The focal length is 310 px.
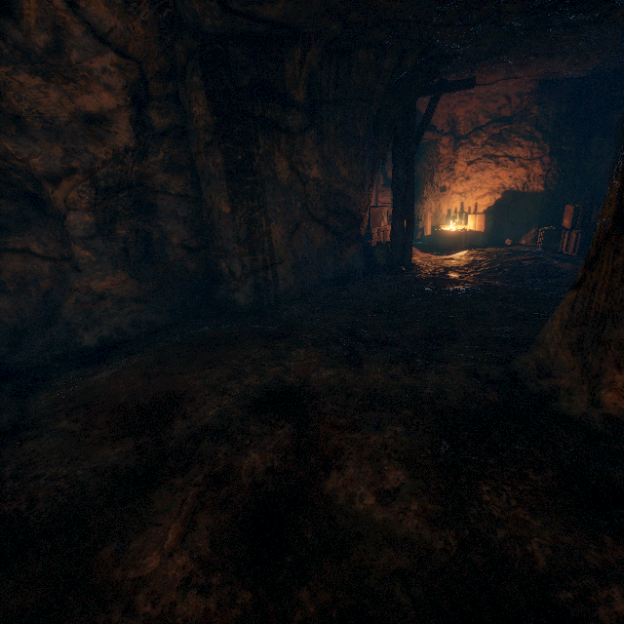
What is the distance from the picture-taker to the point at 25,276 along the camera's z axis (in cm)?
536

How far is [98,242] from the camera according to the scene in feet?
17.3

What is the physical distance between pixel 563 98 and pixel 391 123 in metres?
5.58

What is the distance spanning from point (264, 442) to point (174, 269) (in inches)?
196

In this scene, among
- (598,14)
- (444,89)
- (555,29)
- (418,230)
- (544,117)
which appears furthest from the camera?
(418,230)

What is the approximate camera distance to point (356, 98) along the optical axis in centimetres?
656

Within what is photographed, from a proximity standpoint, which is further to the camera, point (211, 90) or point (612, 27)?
point (612, 27)

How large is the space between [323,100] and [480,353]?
18.5 feet

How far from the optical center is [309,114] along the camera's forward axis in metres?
6.07

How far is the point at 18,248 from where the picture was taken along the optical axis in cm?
531

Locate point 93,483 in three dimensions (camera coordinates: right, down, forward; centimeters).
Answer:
(-173, 135, 246)

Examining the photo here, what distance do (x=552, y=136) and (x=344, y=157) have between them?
6983mm

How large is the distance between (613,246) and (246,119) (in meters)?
5.38

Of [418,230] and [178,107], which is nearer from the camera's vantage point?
[178,107]

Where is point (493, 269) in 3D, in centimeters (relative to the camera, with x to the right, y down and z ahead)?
(451, -105, 775)

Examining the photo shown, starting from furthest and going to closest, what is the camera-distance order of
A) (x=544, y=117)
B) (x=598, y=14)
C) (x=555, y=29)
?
1. (x=544, y=117)
2. (x=555, y=29)
3. (x=598, y=14)

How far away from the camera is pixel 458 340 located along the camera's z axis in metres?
4.35

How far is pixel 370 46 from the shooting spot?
5629 millimetres

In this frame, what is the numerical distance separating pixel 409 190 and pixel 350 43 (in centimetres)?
344

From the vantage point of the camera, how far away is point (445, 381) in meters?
3.38

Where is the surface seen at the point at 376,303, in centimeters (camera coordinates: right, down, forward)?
(129, -17, 622)

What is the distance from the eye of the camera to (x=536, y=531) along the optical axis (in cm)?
185

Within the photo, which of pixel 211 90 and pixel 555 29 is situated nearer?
pixel 211 90
